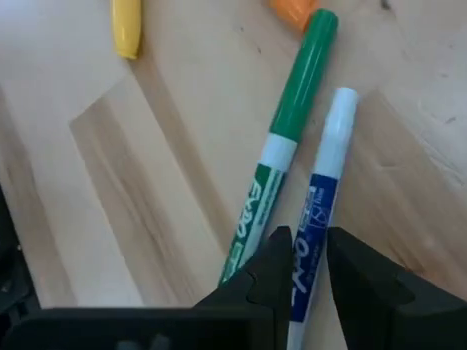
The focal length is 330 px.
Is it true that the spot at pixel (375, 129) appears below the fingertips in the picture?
no
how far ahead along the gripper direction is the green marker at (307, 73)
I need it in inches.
0.9
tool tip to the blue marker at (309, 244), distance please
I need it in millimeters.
3
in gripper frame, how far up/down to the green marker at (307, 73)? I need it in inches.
2.0 up
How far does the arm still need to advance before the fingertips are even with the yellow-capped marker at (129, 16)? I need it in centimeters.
6.1
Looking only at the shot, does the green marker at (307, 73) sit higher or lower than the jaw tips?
higher
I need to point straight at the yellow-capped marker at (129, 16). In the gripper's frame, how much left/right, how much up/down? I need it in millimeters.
76 to the left; 74 up
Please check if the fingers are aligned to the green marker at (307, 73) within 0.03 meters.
no
